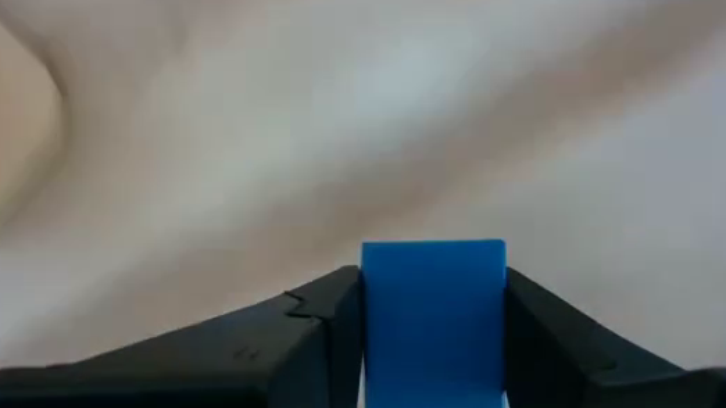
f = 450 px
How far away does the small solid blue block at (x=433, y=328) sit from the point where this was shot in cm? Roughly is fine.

9 cm

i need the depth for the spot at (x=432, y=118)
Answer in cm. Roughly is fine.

15 cm

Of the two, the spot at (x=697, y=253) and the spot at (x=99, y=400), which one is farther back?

the spot at (x=697, y=253)

